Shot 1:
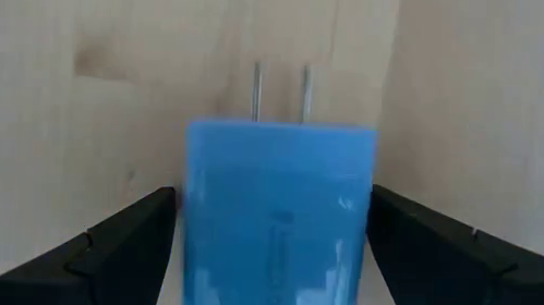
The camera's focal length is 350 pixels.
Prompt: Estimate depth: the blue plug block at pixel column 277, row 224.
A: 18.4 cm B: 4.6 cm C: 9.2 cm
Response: C: 9.2 cm

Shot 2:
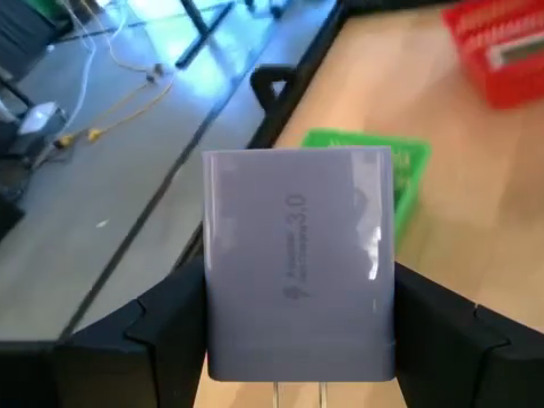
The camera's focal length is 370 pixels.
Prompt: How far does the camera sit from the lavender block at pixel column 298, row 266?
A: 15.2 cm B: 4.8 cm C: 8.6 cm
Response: C: 8.6 cm

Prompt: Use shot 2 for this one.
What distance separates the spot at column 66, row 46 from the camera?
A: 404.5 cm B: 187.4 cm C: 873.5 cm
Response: A: 404.5 cm

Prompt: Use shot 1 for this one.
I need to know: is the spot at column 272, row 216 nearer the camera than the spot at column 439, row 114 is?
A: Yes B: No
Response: A: Yes

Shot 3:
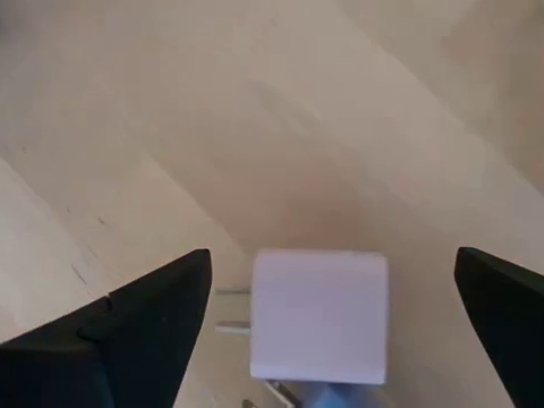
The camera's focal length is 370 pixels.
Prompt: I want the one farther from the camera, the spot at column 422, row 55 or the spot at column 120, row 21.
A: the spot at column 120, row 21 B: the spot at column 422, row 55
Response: A: the spot at column 120, row 21

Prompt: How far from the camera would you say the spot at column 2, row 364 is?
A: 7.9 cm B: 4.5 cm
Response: B: 4.5 cm

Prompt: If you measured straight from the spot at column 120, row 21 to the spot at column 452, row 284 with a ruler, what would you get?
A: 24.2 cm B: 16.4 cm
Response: B: 16.4 cm

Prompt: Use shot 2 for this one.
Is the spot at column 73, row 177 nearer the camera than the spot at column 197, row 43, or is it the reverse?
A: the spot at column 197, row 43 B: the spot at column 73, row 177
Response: B: the spot at column 73, row 177

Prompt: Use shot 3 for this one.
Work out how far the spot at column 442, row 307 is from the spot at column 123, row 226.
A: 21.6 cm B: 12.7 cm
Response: B: 12.7 cm

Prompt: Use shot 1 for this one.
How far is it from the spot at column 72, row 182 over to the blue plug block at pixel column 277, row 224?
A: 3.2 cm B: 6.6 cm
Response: B: 6.6 cm

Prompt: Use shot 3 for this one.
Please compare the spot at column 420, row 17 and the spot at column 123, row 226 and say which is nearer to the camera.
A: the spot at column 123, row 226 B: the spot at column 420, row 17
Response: B: the spot at column 420, row 17

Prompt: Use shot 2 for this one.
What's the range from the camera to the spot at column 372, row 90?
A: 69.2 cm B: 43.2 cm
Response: B: 43.2 cm

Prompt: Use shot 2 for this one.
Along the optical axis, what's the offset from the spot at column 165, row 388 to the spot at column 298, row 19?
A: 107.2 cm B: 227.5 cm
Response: B: 227.5 cm

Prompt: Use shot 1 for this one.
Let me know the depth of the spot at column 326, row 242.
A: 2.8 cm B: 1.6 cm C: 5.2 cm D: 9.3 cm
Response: D: 9.3 cm

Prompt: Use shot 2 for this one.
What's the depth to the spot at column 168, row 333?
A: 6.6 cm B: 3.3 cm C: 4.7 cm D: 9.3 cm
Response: A: 6.6 cm

